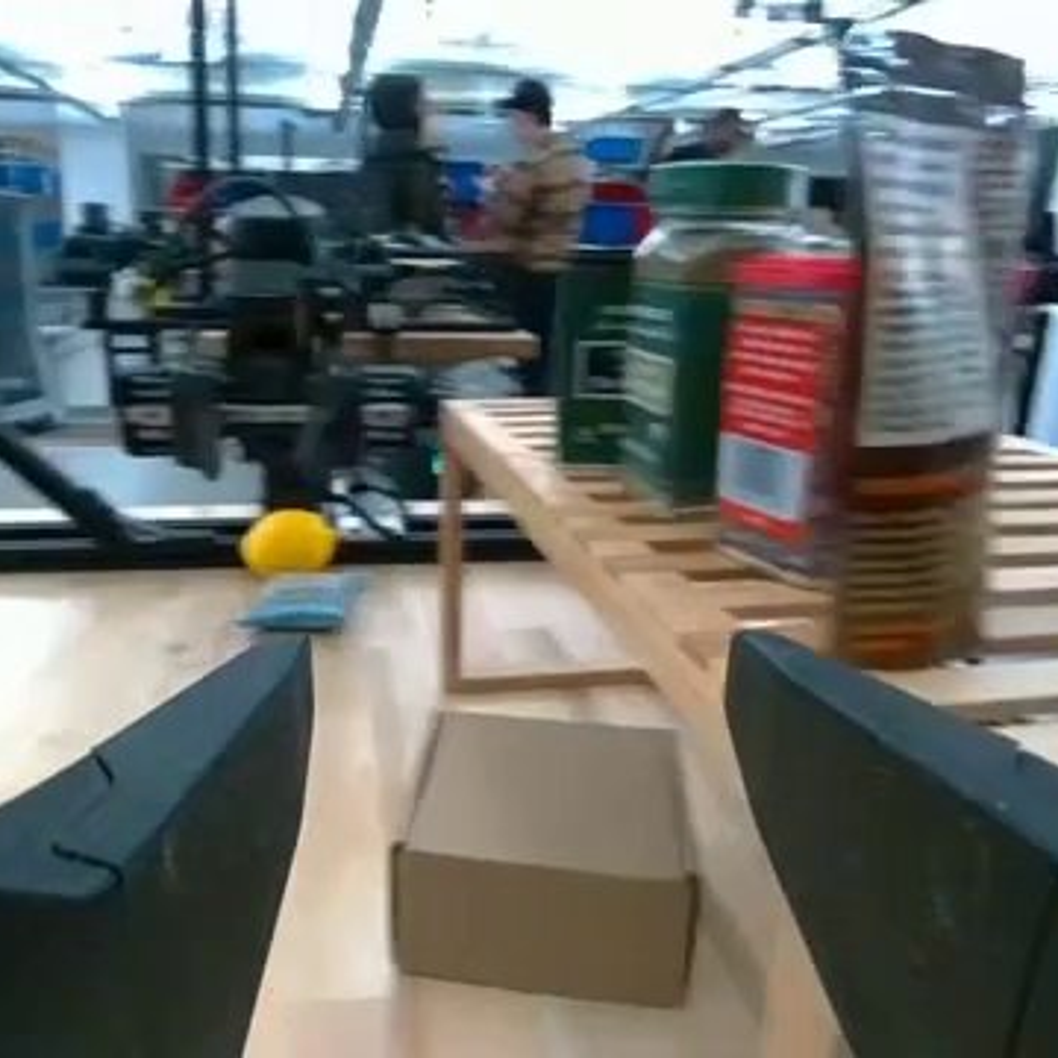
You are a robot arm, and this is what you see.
**Question:** Down or up in the picture: which way must the green jar near [727, 204] go to end up at the brown cardboard box near [545, 886]?
Options: down | up
**Answer:** down

**Question:** Relative to the brown cardboard box near [545, 886], is the green jar near [727, 204] on the left or the right in the image?
Options: left | right
**Answer:** right

**Question:** Is the measured width of the brown cardboard box near [545, 886] above 0.07 meters?
Options: Yes | No
**Answer:** Yes

